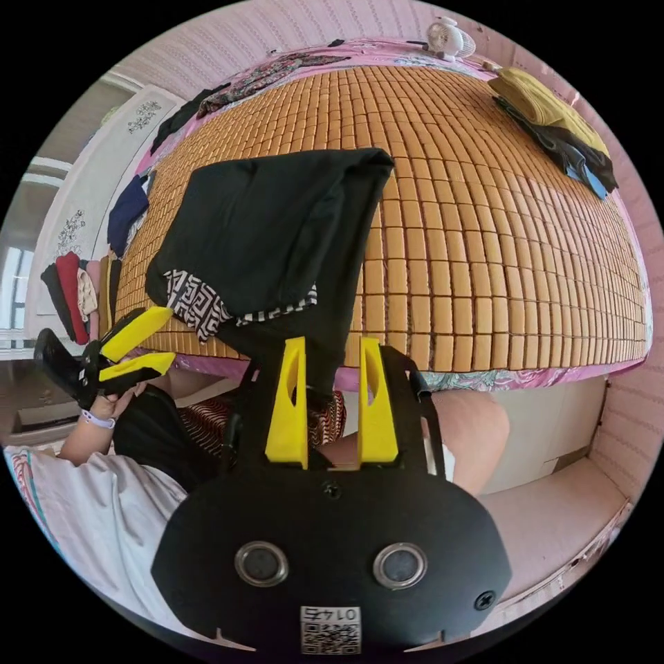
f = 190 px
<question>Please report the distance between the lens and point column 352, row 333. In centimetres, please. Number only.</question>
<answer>19.8</answer>
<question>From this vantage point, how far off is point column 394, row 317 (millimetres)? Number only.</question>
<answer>187</answer>
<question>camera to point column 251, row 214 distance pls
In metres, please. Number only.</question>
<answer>0.225</answer>
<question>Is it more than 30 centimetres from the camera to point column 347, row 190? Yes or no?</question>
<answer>no</answer>
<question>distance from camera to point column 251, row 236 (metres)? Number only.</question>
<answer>0.223</answer>
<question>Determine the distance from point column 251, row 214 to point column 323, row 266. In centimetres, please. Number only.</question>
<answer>14.3</answer>
